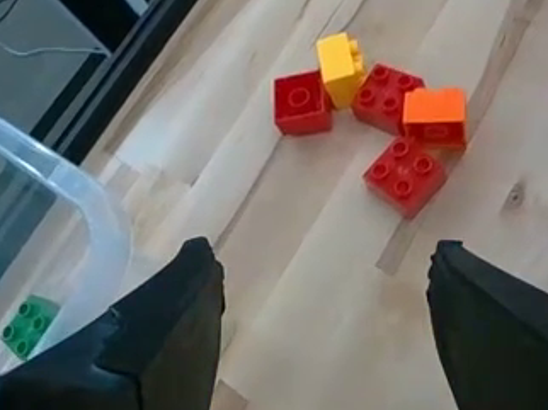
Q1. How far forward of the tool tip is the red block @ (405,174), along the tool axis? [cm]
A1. 18.1 cm.

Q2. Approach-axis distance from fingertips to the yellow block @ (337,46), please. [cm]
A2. 23.9 cm.

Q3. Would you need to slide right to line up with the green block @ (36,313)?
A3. No.

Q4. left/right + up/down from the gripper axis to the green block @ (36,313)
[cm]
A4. Left: 15.9 cm; down: 14.4 cm.

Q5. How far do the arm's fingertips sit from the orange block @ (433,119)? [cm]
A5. 19.9 cm.

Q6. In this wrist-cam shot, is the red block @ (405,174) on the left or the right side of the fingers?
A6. Right.

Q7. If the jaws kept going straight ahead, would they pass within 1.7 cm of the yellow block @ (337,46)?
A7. No.

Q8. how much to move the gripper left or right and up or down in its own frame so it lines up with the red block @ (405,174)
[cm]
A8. Right: 5.8 cm; down: 4.8 cm.

